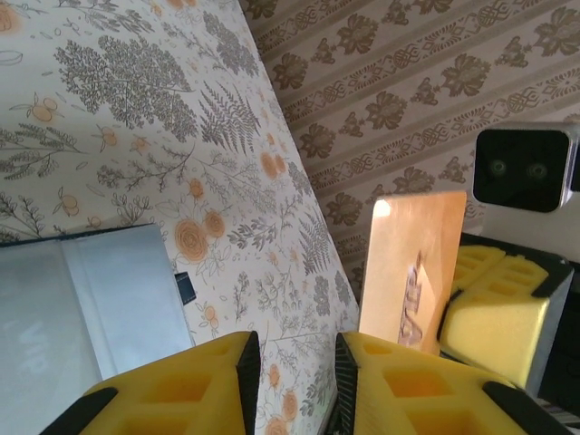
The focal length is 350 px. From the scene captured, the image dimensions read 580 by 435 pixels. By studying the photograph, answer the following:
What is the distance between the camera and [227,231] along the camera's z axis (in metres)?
0.364

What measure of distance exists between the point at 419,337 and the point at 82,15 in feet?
1.099

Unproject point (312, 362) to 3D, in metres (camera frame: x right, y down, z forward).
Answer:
(0.023, 0.177, 0.431)

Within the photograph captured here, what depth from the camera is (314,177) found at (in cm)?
69.3

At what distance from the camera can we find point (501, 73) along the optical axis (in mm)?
543

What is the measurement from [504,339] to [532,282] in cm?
3.0

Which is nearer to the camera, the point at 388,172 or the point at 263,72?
the point at 263,72

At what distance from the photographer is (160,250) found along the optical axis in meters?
0.260

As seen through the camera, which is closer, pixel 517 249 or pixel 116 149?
pixel 517 249

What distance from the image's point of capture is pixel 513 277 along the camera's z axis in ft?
0.473

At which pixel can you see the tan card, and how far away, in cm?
(412, 272), 10.5 cm

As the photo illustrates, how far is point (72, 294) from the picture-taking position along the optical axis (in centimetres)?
19.5

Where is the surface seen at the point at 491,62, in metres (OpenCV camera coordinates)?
(0.309, -0.242, 0.544)

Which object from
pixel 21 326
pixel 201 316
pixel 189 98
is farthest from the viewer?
pixel 189 98

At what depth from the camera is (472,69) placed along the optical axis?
0.555 meters

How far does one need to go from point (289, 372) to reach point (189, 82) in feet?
1.096

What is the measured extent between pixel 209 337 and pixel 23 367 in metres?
0.144

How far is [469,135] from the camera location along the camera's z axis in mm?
576
